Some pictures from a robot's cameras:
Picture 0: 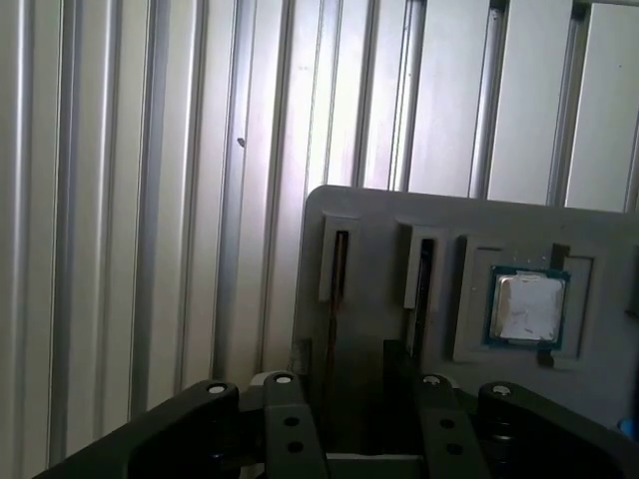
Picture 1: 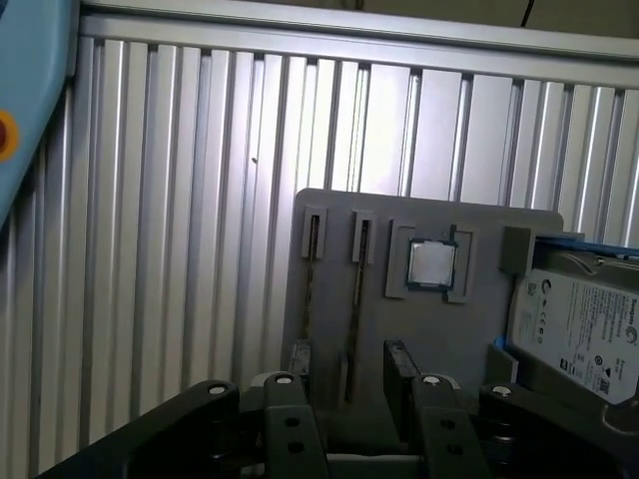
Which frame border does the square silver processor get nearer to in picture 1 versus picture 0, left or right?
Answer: left
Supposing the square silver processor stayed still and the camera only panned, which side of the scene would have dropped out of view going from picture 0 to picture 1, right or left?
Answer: left
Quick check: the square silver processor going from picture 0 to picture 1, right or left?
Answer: left
